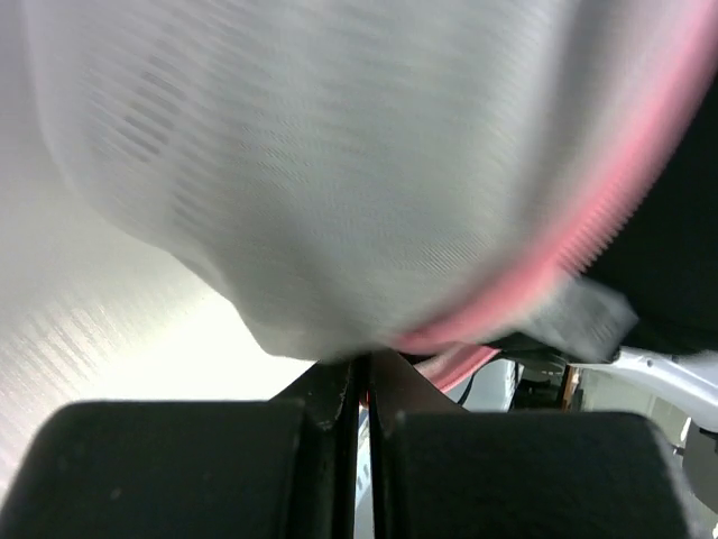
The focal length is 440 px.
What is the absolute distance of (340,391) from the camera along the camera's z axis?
3.36 inches

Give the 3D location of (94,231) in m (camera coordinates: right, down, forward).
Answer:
(-0.090, -0.013, 0.145)

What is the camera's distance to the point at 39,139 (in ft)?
0.42

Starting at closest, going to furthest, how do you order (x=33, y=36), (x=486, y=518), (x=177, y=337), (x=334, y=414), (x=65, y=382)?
(x=486, y=518) → (x=334, y=414) → (x=33, y=36) → (x=65, y=382) → (x=177, y=337)

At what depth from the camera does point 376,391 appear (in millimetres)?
86

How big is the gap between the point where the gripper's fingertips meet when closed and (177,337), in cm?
8.2

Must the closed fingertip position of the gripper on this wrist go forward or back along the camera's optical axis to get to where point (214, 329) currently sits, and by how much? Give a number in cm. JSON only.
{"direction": "forward", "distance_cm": 4.8}

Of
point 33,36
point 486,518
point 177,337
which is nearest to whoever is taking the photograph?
point 486,518

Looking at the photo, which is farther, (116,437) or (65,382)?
(65,382)

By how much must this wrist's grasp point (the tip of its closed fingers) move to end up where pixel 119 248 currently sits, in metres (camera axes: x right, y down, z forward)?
(-0.085, -0.027, 0.004)

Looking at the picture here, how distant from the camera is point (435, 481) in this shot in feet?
0.10

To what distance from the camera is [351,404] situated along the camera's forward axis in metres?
0.08

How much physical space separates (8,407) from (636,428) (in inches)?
6.44

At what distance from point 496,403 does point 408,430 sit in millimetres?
815

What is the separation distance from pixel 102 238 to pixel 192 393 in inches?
3.12

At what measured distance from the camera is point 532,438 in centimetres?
3.3

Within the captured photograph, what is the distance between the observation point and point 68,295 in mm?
141

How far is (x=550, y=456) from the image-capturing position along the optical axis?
32 millimetres

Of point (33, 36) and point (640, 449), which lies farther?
point (33, 36)

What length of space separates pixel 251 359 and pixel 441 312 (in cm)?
13.2

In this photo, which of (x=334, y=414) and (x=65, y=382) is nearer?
(x=334, y=414)

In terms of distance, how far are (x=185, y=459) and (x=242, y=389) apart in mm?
198

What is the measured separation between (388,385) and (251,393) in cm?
15.6

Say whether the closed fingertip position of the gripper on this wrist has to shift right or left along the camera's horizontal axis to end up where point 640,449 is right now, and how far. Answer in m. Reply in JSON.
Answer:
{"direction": "right", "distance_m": 0.022}

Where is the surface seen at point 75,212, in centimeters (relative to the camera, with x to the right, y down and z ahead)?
(-9.2, -1.9, 13.9)

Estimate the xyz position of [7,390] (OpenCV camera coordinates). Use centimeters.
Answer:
(-10.7, 3.5, 13.0)

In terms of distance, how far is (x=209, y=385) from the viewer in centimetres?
20.0
